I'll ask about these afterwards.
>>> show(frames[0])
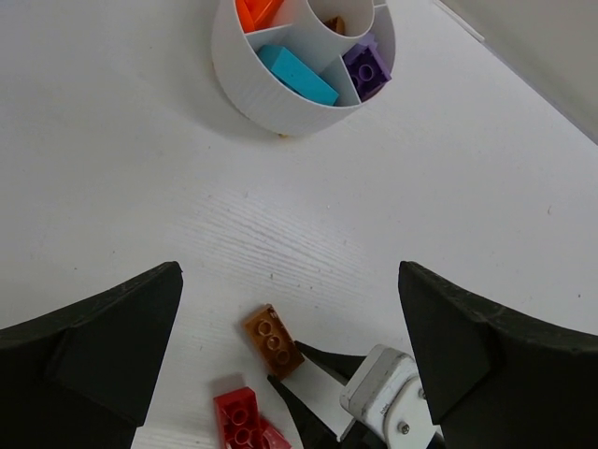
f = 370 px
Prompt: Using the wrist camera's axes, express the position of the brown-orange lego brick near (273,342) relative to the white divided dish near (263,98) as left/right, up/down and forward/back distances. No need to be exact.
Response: right 5 mm, down 207 mm and forward 45 mm

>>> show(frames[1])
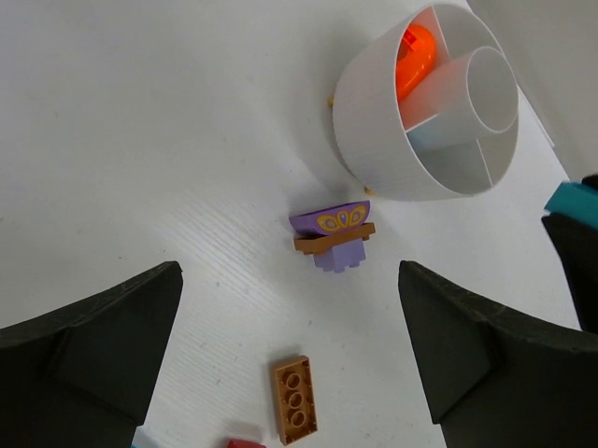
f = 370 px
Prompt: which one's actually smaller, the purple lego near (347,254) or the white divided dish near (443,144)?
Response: the purple lego

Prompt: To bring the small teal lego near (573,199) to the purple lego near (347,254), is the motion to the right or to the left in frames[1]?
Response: left

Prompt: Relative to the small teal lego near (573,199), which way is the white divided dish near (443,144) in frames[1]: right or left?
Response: left

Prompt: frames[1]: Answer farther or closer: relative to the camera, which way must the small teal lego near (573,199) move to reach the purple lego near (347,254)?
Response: farther

